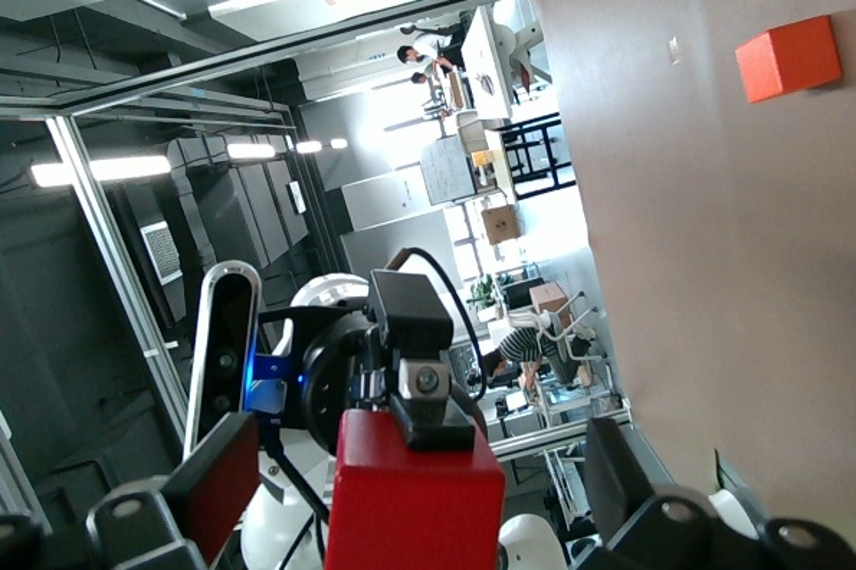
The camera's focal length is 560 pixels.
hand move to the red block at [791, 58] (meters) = 0.265 to the right, 0.158 up and 0.277 forward
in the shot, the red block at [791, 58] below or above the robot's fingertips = above
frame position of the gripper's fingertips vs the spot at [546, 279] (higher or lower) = lower
